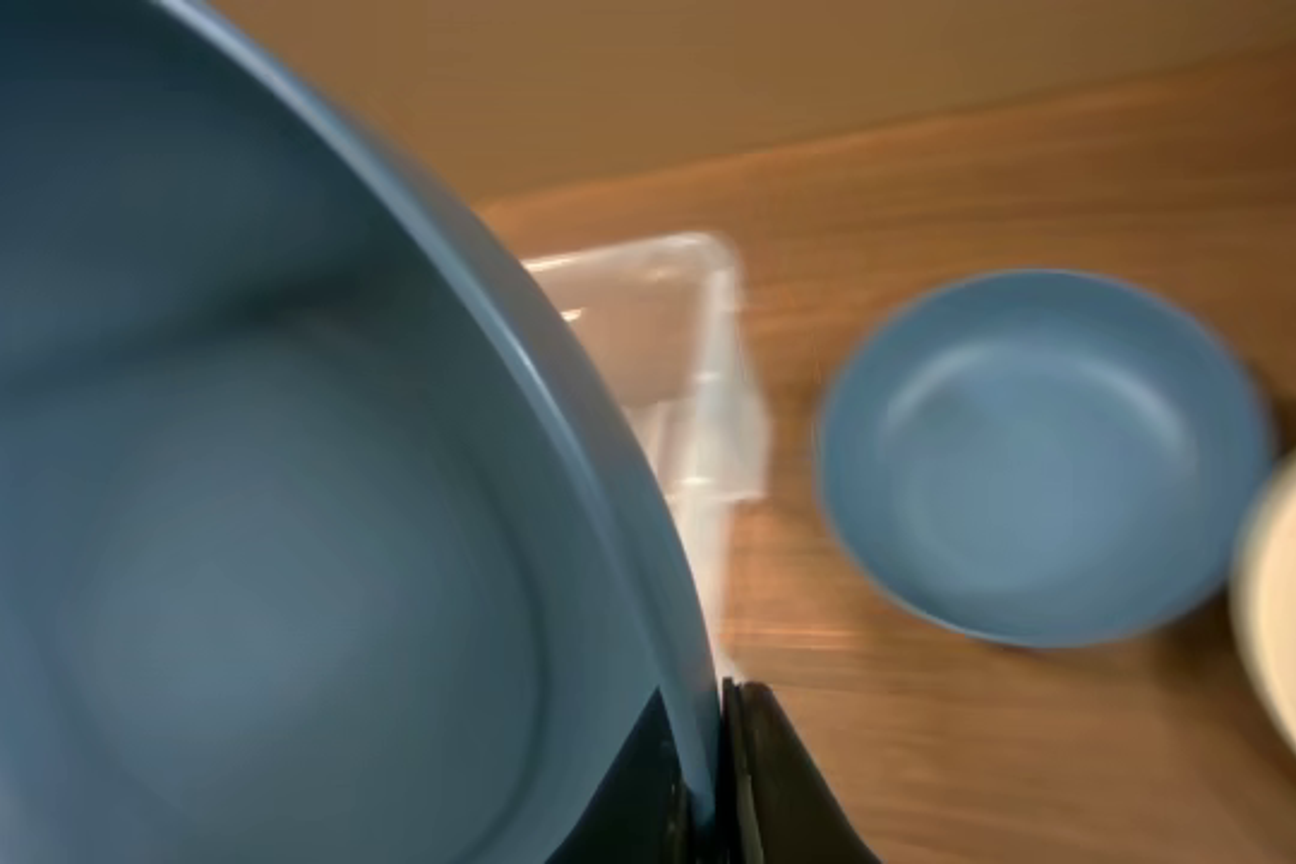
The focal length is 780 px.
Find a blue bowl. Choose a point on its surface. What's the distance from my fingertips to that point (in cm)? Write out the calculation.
Where the fingertips would meet: at (725, 715), depth ≈ 9.5 cm
Blue bowl: at (1047, 433), depth ≈ 42.3 cm
Ahead = object depth - fingertip depth = 42.3 - 9.5 = 32.8 cm
Right of the fingertips ≈ 17.4 cm
Down from the fingertips ≈ -3.3 cm
Total distance = sqrt(ahead^2 + right^2 + down^2) = sqrt(32.8^2 + 17.4^2 + (-3.3)^2) = 37.3 cm
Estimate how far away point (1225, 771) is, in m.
0.33
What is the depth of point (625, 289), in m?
0.42
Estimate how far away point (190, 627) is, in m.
0.14
